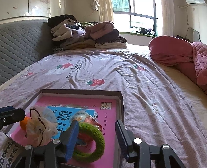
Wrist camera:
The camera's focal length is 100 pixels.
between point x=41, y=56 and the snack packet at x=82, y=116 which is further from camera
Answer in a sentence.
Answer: Of point x=41, y=56 and the snack packet at x=82, y=116, the one with the larger depth is point x=41, y=56.
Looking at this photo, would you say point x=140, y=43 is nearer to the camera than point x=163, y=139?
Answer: nope
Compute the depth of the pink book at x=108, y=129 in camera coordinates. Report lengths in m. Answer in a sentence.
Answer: In camera coordinates, the pink book at x=108, y=129 has a depth of 0.206 m.
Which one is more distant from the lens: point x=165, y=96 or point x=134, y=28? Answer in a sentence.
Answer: Between point x=165, y=96 and point x=134, y=28, the object deeper in the scene is point x=134, y=28.
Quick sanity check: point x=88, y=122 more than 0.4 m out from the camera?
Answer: nope
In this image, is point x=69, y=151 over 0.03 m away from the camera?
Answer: yep
